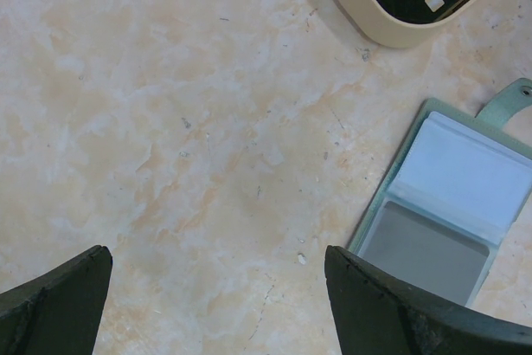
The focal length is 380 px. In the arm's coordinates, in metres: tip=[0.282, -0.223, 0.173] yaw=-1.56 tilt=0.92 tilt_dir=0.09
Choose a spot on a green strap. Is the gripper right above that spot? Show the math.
Green strap: pixel (522, 94)
Going straight down, the gripper lands at: (237, 241)
Error right in the picture ≈ 0.202 m
Error up in the picture ≈ 0.106 m
Picture right, in the arm's axes = (cos(yaw), sin(yaw)) = (cos(-1.56), sin(-1.56)) = (0.011, -1.000)
Picture up, in the arm's axes = (-sin(yaw), cos(yaw)) = (1.000, 0.011)
Move = error right * picture right + error up * picture up = 0.202 * (0.011, -1.000) + 0.106 * (1.000, 0.011) = (0.108, -0.201) m
New position = tip + move = (0.282, -0.223) + (0.108, -0.201) = (0.390, -0.424) m
Length of the move = sqrt(0.108^2 + (-0.201)^2) = 0.228 m
Lined up (within 0.02 m)? 0.228 >= 0.02, so no
